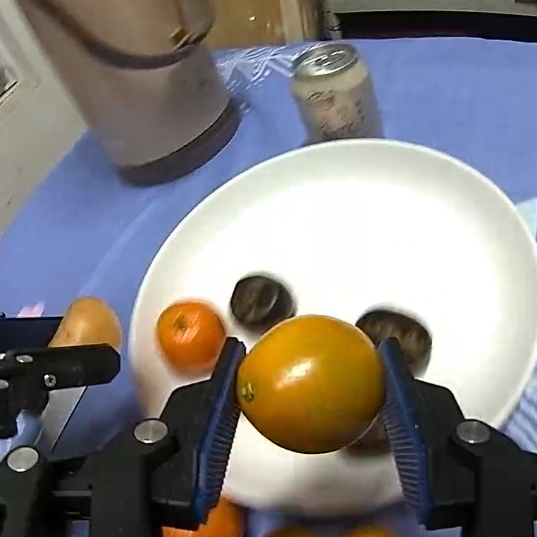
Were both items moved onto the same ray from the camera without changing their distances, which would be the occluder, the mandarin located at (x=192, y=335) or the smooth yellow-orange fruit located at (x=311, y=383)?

The smooth yellow-orange fruit

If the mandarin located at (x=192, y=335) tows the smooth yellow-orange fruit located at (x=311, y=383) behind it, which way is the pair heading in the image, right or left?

Left

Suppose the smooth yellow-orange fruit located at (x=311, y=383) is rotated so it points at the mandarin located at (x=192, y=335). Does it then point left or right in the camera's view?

Left

